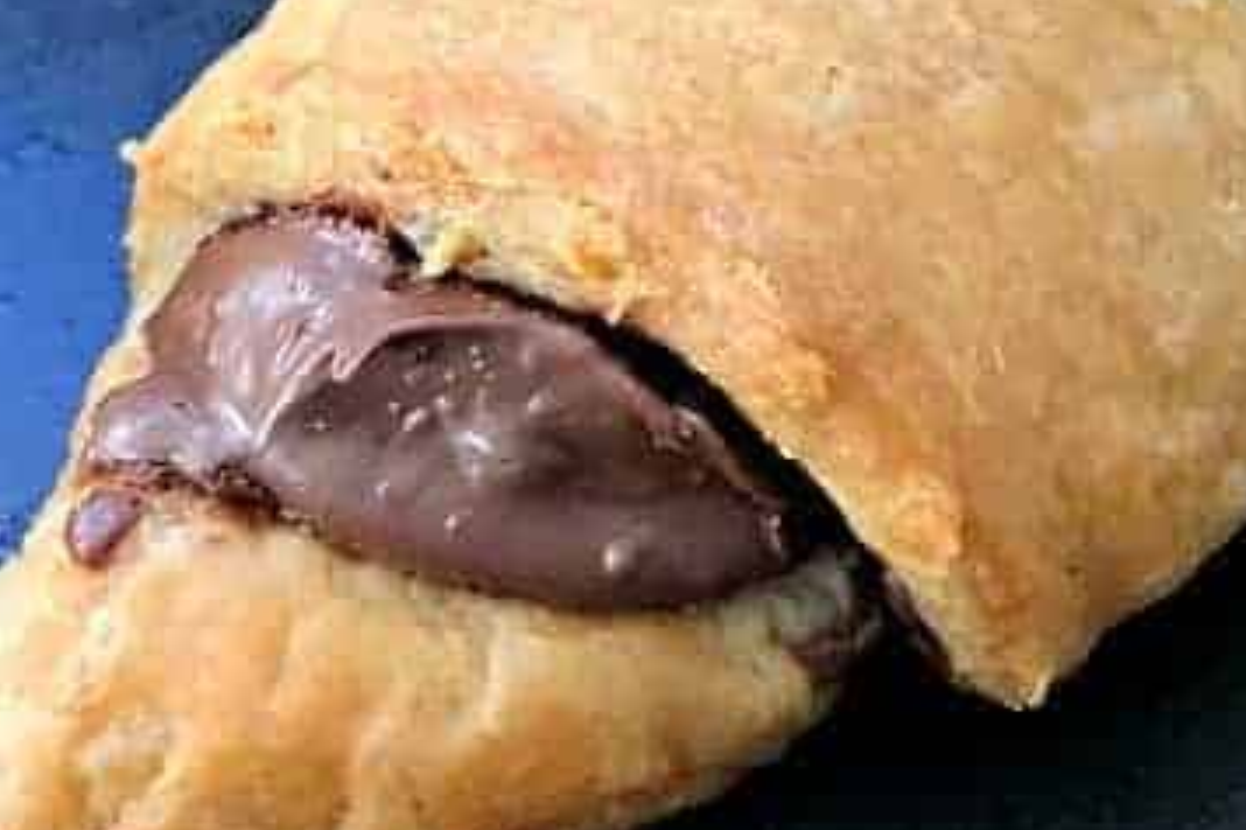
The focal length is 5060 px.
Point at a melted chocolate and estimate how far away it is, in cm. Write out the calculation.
Pixel: (432, 429)
Edges: (145, 344), (810, 541)
Span in the image = sqrt((810 - 145)^2 + (541 - 344)^2) = 694 px
Actual span: about 3.3 cm
Distance = focal length * actual span / span in the image = 5060 * 3.3 / 694 = 24.1 cm
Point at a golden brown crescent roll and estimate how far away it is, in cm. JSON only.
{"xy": [813, 215], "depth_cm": 23.9}
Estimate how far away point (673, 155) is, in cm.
23.9
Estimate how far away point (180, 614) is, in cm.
23.6
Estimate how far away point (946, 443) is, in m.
0.24
